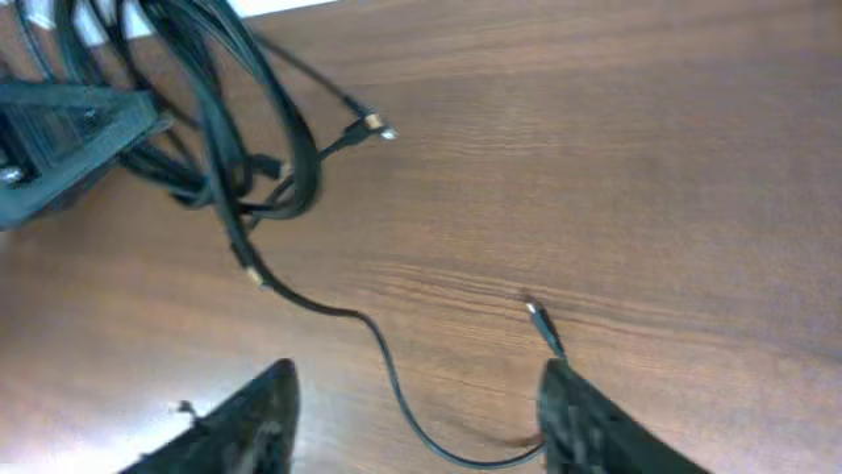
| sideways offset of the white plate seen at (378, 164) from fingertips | no white plate visible |
